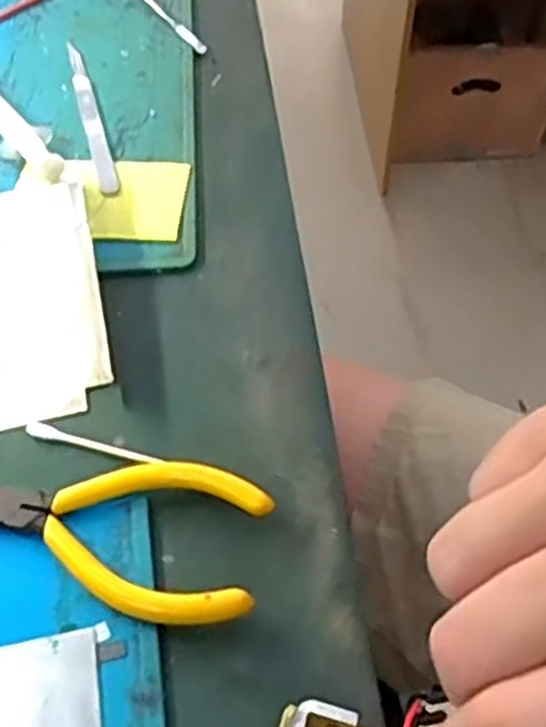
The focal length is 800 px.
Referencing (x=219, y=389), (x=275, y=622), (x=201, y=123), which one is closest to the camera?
(x=275, y=622)

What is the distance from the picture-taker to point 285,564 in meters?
0.273

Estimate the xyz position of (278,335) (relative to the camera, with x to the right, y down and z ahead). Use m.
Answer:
(0.002, -0.012, 0.323)

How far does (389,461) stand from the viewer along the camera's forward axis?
0.562 metres

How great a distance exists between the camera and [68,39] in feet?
1.449

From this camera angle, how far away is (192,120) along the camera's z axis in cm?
40.1

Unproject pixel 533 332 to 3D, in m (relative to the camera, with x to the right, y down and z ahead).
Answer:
(0.423, -0.052, 1.289)

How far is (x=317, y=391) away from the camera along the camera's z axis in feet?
1.011

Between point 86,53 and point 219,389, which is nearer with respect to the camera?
point 219,389

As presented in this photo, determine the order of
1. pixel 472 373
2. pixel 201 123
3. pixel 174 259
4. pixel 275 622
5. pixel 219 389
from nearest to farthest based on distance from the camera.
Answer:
1. pixel 275 622
2. pixel 219 389
3. pixel 174 259
4. pixel 201 123
5. pixel 472 373

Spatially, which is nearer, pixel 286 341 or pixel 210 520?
pixel 210 520

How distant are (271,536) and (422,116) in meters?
1.292

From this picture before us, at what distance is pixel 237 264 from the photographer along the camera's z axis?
0.351 meters

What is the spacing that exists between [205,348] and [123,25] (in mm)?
237

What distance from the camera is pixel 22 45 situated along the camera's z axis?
43.8 cm

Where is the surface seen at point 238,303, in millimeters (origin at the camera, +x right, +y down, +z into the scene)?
(-15, -26, 338)

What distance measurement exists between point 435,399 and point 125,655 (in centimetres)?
37.2

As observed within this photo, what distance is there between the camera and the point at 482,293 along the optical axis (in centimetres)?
132.6

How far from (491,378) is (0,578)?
3.517 ft

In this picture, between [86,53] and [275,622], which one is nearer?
[275,622]

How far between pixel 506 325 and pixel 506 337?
0.022 meters

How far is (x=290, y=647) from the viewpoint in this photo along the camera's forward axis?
256 mm

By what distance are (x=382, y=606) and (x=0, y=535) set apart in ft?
1.123
